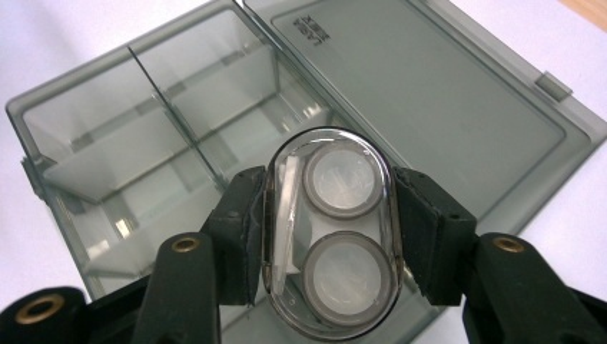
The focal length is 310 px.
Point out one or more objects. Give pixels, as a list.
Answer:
- clear oval case (329, 232)

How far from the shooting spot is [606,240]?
0.169m

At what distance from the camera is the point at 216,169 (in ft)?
0.601

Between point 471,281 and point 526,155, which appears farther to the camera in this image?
point 526,155

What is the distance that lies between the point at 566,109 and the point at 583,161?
35 millimetres

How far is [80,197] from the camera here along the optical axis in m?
0.160

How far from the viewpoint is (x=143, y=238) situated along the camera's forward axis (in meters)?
0.133

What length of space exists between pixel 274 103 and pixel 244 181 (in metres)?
0.123

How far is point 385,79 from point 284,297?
0.168 m

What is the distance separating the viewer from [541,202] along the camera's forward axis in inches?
6.77

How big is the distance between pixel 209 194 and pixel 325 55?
0.399ft

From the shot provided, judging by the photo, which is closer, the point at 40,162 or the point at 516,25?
the point at 40,162

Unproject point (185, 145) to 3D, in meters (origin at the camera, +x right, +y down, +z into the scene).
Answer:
(-0.070, -0.015, 0.184)

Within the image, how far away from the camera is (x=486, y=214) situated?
170mm

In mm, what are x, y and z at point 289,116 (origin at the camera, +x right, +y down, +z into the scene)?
(-8, -34, 197)

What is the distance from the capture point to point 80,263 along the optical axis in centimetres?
12.5

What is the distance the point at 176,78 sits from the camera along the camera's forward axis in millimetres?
202
